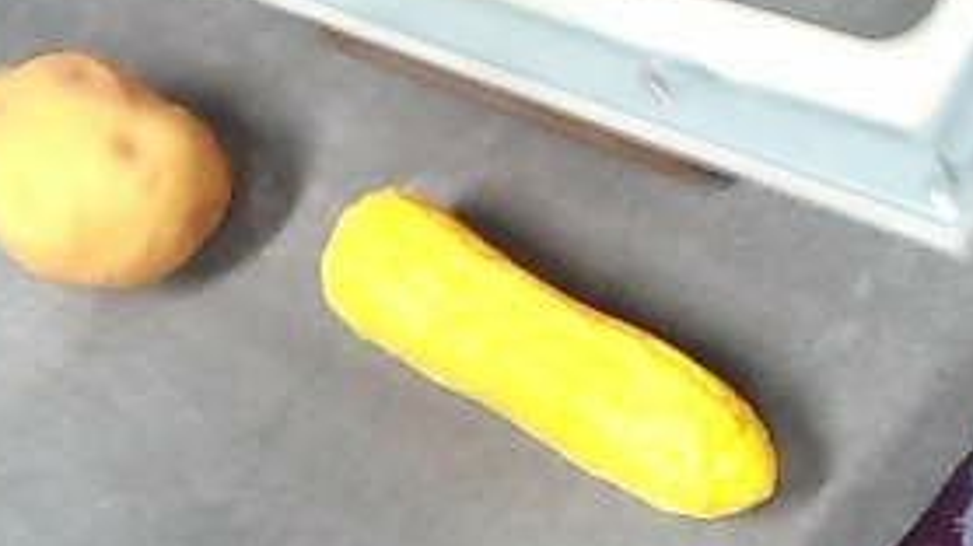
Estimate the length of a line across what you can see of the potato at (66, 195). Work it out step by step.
Physical size ≈ 6.1 cm
Opposite edges: (22, 265), (140, 83)
Size in the image = √((140 - 22)² + (265 - 83)²) = 217 px
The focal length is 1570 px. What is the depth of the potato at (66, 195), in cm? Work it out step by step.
Depth = focal length · physical size / size in the image = 1570 · 6.1 / 217 = 44.1 cm
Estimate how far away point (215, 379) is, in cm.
44.6
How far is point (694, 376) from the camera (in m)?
0.356
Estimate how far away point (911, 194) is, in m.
0.343
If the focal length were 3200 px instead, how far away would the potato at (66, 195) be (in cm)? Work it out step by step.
Depth = focal length · physical size / size in the image = 3200 · 6.1 / 217 = 90.0 cm
